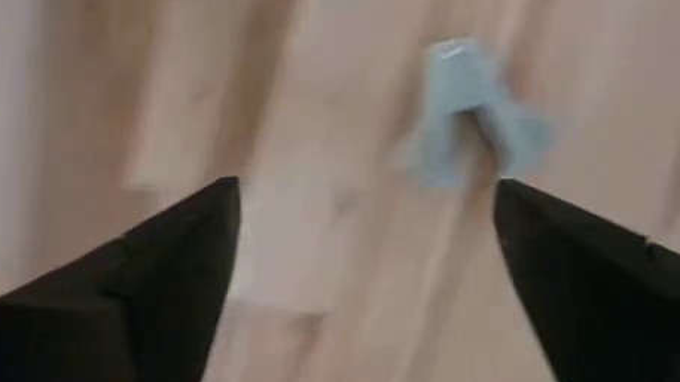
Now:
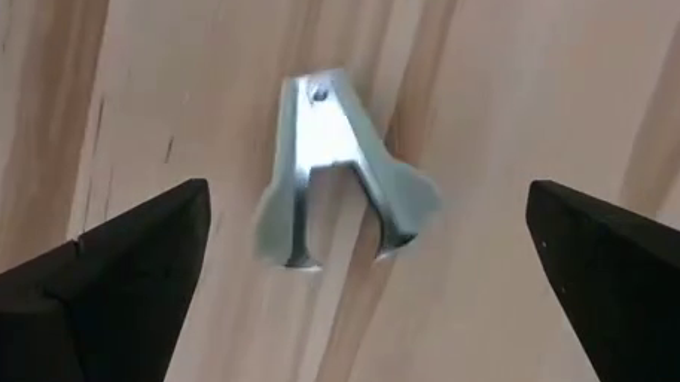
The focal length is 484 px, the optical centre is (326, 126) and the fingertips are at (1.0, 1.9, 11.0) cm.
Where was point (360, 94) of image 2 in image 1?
[484, 56]
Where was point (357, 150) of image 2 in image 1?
[486, 97]
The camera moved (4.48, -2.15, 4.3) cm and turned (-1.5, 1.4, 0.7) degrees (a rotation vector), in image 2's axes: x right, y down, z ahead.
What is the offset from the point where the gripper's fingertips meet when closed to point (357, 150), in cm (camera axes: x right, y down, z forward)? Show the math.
In image 1: (486, 97)
Lens distortion: small
With the camera's turn undone = (486, 97) rotated by (1.5, -1.4, -0.7) degrees = (473, 83)
Disparity in x = 473 - 357 = 116 px
Pixels from centre = 473 - 326 = 147 px
Depth = (focal length * move right - pixels from centre * move ahead) / disparity = (484 * 4.48 - 147 * 4.3) / 116 = (2168.32 - 632.1) / 116 = 1536.22 / 116 = 13.2 cm
Right of the camera = (x - centre x) * depth / focal length = (357 - 326) * 13.2 / 484 = 0.8 cm
Down from the camera = (y - centre y) * depth / focal length = (150 - 126) * 13.2 / 484 = 0.7 cm
Offset = (right, down, depth) - fingertips = (0.8, 0.7, 13.2) - (1.0, 1.9, 11.0) = (-0.2, -1.2, 2.2) cm
Between the fingers? no
